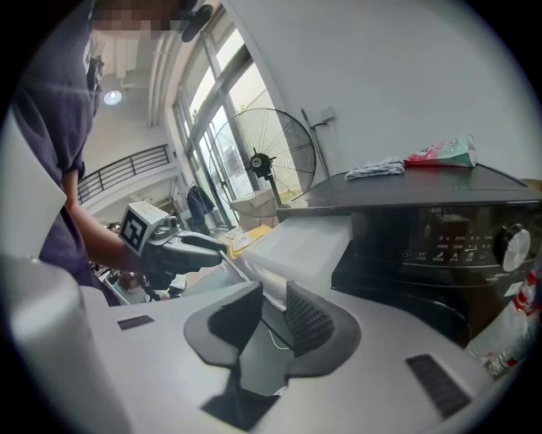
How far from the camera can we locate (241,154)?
1.945m

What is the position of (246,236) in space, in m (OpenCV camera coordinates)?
(-0.232, 0.174, 1.122)

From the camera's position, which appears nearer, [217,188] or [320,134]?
[320,134]

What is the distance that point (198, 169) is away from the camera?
11.476ft

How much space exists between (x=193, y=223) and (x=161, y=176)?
2.390m

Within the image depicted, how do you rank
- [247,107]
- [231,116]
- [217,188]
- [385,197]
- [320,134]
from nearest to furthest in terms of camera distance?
[385,197], [320,134], [247,107], [231,116], [217,188]

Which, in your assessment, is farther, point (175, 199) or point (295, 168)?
point (175, 199)

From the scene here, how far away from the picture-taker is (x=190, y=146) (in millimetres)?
3142

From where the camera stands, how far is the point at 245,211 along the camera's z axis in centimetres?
150.2

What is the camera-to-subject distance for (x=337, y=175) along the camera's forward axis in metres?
0.550

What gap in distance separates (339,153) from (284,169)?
50.3cm

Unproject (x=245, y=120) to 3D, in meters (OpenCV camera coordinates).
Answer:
(-0.393, -1.378, 1.545)

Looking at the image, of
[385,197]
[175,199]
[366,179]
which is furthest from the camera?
[175,199]

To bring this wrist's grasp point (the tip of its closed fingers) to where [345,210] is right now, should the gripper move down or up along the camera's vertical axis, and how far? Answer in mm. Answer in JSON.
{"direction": "up", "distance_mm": 65}

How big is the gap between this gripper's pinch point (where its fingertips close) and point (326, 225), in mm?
194

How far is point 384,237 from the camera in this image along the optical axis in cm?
16.3

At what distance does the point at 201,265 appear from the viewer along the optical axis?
7.78 inches

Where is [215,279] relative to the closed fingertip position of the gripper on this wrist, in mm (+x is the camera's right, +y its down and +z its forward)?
(-764, 779, 1433)

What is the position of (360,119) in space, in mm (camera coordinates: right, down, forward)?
(557, -622, 600)

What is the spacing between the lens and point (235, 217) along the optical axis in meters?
3.076

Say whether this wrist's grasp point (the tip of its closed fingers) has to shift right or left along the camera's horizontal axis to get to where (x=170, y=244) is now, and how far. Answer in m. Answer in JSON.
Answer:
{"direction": "left", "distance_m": 0.170}

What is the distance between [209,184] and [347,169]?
3346mm

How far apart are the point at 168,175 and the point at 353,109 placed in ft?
18.593

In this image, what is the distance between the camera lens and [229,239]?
5.214 ft

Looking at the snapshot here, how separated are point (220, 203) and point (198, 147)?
1.637 metres

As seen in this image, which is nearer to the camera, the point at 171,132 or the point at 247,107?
the point at 247,107

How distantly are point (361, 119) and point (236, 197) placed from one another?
7.937 feet
